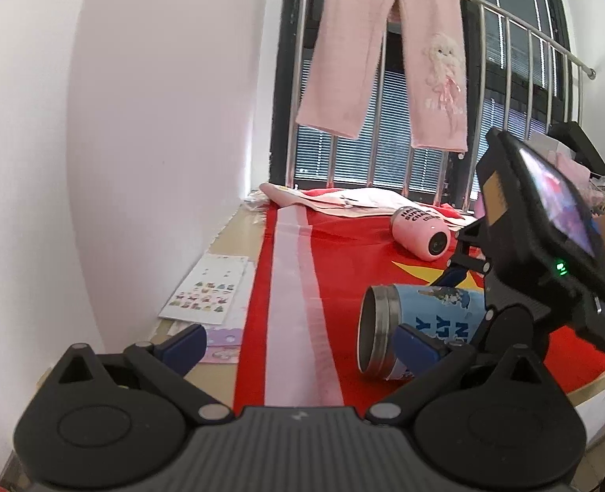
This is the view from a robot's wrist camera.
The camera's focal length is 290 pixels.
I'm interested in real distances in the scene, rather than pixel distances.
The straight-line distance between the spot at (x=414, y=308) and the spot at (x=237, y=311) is 7.5 inches.
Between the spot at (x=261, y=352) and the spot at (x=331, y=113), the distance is 26.5 inches.
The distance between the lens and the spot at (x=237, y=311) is 12.2 inches.
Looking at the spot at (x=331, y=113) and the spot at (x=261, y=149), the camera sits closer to the spot at (x=331, y=113).
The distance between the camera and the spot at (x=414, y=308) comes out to 7.7 inches.
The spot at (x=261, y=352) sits 9.9 inches from the camera.
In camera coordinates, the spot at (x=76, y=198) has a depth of 5.6 inches.
